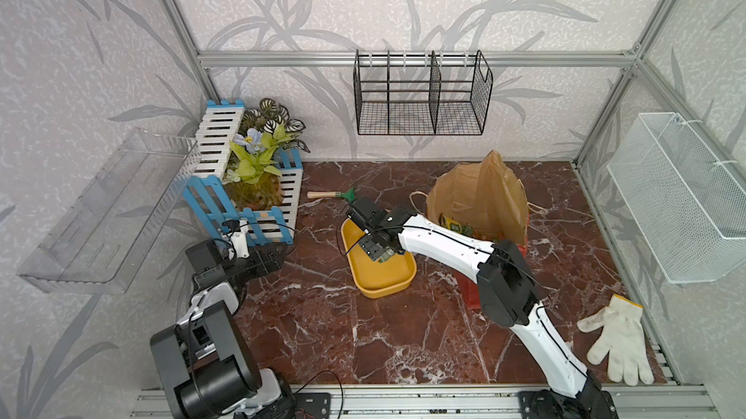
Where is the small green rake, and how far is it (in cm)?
(350, 195), 116.1 cm
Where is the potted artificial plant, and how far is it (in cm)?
(256, 180), 92.3 cm
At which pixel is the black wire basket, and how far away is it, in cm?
(394, 93), 107.5 cm
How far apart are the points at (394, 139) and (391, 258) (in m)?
0.43
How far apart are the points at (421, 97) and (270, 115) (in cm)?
45.0
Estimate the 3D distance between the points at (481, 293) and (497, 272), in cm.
4.9
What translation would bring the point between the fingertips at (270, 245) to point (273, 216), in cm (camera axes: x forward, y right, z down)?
2.1, 0.0, -7.2
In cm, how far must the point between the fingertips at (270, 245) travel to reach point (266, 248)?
9.3
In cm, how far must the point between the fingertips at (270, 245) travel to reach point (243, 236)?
10.1
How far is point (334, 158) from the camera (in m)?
1.27
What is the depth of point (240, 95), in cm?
107.4
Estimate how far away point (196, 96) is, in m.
1.00
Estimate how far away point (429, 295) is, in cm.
92.6
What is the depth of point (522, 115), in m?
1.14
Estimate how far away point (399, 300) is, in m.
0.92
